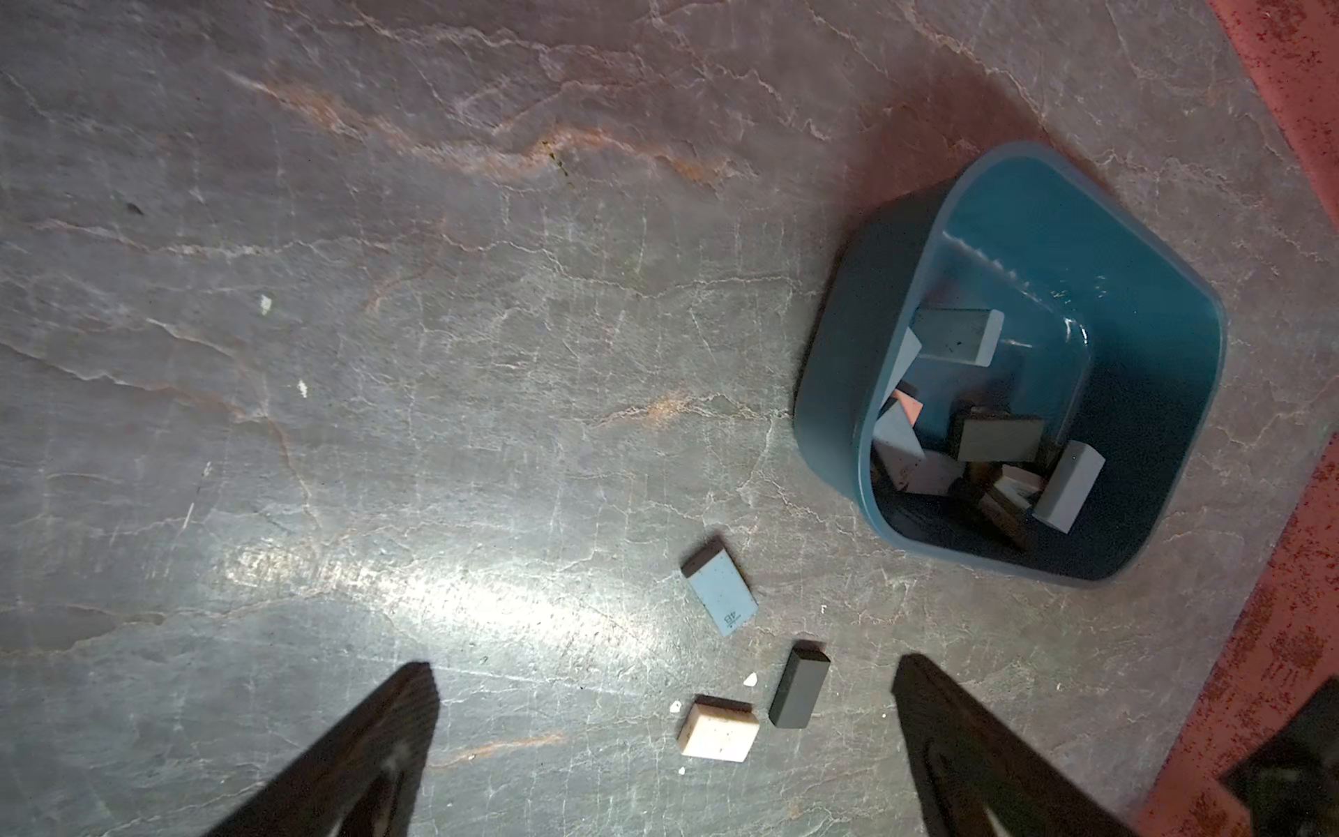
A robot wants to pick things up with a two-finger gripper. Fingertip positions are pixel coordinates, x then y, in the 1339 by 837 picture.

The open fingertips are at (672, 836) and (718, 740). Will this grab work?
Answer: No

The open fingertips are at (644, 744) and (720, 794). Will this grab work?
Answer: No

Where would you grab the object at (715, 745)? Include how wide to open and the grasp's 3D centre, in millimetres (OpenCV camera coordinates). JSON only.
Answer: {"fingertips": [[699, 764], [733, 689]], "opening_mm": 47, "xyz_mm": [31, 171, 276]}

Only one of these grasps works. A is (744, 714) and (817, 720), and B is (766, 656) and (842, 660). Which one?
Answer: B

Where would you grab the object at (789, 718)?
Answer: [[758, 681], [830, 689]]

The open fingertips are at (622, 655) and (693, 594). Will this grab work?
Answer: No

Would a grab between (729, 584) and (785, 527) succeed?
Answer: No

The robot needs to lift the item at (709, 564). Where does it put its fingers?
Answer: [[683, 615], [750, 557]]

